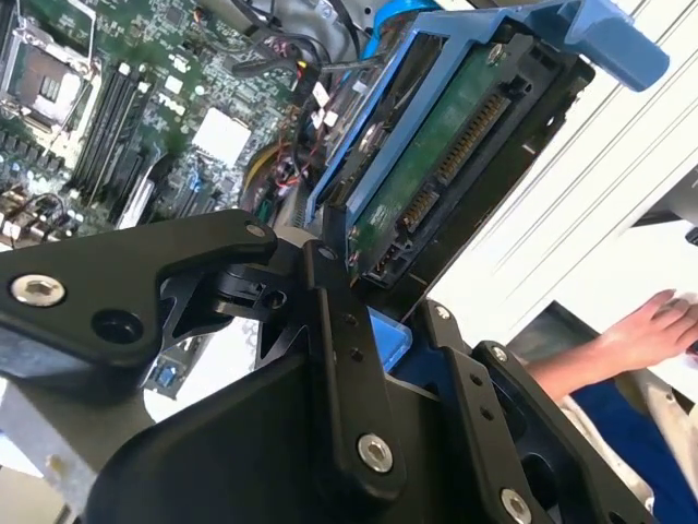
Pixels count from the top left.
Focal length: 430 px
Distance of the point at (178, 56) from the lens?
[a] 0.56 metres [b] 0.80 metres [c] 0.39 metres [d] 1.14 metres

c

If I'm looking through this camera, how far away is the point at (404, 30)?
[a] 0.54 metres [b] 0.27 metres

b

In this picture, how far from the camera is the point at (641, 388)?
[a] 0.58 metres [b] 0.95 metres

b

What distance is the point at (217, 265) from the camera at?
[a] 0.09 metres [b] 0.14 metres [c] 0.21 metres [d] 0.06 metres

a

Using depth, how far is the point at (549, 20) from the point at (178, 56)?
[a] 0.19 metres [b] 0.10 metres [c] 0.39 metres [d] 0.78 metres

c

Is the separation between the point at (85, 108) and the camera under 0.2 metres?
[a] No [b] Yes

a

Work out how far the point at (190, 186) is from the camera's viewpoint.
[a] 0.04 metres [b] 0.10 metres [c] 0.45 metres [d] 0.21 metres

c

